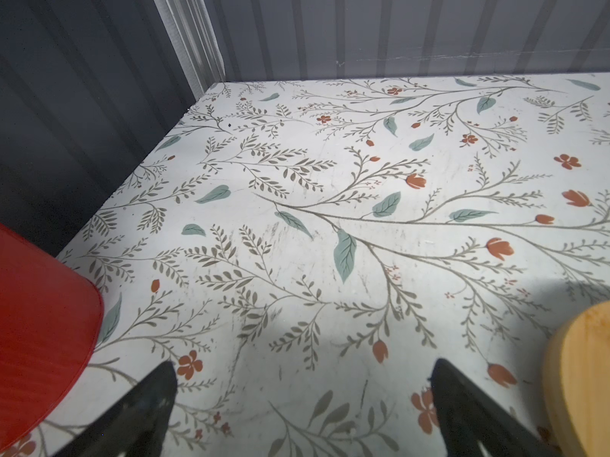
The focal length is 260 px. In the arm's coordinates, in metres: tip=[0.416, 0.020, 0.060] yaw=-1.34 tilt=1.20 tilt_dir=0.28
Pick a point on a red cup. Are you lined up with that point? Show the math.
Red cup: at (18, 311)
Going straight down, the gripper lands at: (312, 403)
Offset right in the image ≈ -0.139 m
Offset up in the image ≈ 0.033 m
Image right, in the arm's axes = (cos(yaw), sin(yaw)) = (cos(-1.34), sin(-1.34)) = (0.229, -0.973)
Image up, in the arm's axes = (-sin(yaw), cos(yaw)) = (0.973, 0.229)
Move = offset right · image right + offset up · image up = -0.139 · (0.229, -0.973) + 0.033 · (0.973, 0.229) = (0.000, 0.143) m
Target = tip + move = (0.416, 0.020) + (0.000, 0.143) = (0.416, 0.163) m
Length of the move = √(0.000² + 0.143²) = 0.143 m
Lined up (within 0.02 m)? 0.143 ≥ 0.02, so no
